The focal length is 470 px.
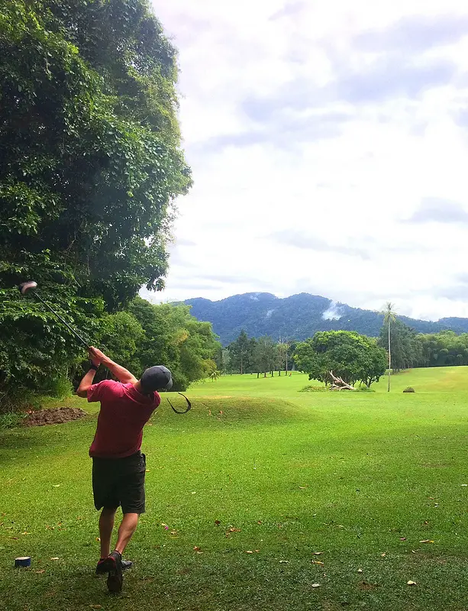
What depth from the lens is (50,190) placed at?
1263cm

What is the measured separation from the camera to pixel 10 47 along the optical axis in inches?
446

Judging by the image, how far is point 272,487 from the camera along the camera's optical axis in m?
9.09

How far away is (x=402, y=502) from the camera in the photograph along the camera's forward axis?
7.68 metres

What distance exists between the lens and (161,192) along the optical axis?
551 inches

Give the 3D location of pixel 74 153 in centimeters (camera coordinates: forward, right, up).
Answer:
(1256, -423, 404)

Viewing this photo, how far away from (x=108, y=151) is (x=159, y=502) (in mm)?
8722

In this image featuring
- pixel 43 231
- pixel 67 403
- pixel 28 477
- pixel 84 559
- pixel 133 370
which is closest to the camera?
pixel 84 559

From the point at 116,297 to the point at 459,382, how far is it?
194 feet

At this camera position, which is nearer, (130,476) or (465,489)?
(130,476)

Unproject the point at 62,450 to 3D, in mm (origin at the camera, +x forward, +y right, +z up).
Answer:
(14156, -5115, -4350)

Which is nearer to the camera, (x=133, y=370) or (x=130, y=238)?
(x=130, y=238)

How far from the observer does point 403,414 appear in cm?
2272

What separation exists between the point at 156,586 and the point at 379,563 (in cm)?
234

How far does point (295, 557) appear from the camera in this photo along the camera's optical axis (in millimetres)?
5285

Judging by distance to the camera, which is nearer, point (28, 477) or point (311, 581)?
point (311, 581)

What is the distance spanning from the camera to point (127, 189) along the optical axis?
1280 cm

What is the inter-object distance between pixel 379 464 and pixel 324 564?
21.0ft

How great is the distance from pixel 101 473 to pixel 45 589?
110cm

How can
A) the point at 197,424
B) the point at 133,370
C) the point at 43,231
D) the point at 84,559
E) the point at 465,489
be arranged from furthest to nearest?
the point at 133,370 → the point at 197,424 → the point at 43,231 → the point at 465,489 → the point at 84,559

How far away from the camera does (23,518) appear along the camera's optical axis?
748cm

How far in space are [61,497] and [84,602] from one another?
512 cm

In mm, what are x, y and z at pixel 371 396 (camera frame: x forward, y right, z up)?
(36188, 10506, -6975)
